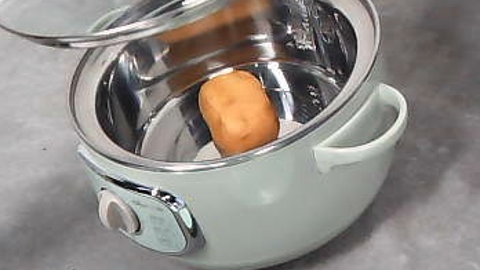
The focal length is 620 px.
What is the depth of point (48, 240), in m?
0.57
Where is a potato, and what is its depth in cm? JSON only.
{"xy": [237, 113], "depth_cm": 47.8}
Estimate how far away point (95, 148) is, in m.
0.44
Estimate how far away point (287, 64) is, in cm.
54.4
